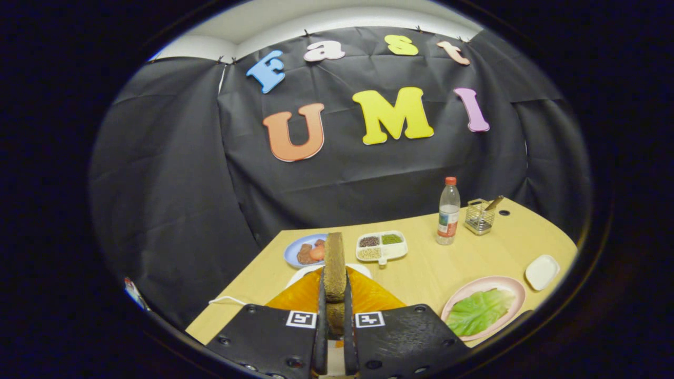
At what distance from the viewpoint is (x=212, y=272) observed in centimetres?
54.5

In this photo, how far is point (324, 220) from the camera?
861 mm

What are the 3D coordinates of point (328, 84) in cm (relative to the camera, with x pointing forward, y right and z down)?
(69.1, -6.7, -62.8)

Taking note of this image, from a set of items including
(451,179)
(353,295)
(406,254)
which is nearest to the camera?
(353,295)

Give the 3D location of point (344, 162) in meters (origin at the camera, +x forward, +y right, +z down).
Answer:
(0.795, 0.010, -0.159)

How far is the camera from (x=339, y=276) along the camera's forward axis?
105 millimetres

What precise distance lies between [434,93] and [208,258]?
1.495 m

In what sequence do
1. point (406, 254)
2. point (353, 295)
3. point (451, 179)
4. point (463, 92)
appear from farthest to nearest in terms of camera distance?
1. point (463, 92)
2. point (406, 254)
3. point (451, 179)
4. point (353, 295)

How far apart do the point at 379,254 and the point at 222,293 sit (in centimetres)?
52.8

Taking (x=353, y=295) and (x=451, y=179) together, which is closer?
(x=353, y=295)

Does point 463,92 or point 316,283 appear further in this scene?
point 463,92

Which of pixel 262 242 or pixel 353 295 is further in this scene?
pixel 262 242

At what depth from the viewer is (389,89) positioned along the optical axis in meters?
0.674

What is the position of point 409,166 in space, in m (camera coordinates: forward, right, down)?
(0.773, 0.328, -0.143)

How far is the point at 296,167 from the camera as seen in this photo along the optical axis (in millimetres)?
808

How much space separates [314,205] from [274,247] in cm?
31.5

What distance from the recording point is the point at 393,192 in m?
0.809

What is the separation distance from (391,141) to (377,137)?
0.240 ft

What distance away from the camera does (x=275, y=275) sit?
44.4cm

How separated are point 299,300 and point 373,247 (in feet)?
1.571

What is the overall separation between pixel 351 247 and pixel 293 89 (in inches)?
35.51

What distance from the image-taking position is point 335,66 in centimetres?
65.0

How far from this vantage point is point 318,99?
28.39 inches
